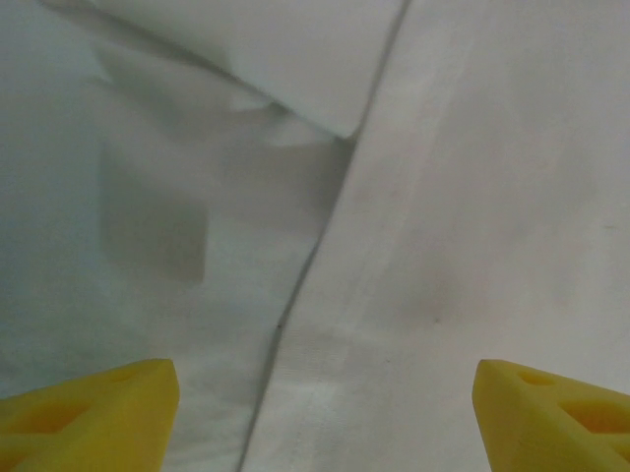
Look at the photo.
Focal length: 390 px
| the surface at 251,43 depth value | 0.109 metres |
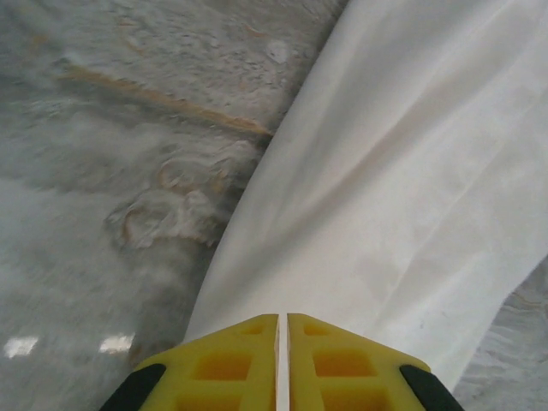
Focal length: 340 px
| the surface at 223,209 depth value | 0.156 metres |
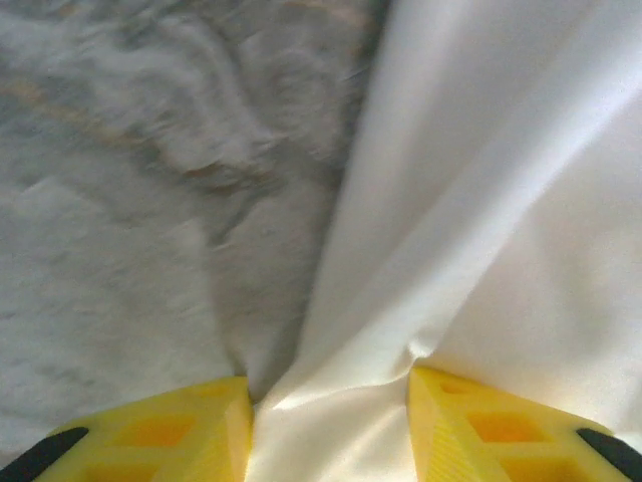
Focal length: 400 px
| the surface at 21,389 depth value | 0.078 metres |
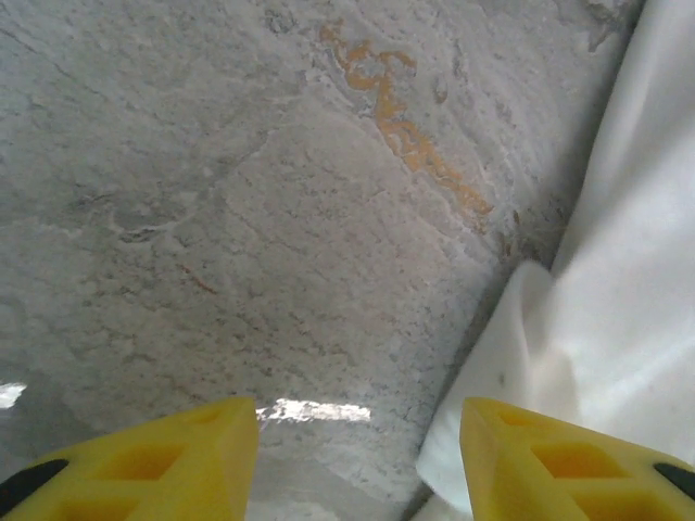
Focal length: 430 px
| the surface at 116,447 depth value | 0.069 metres |
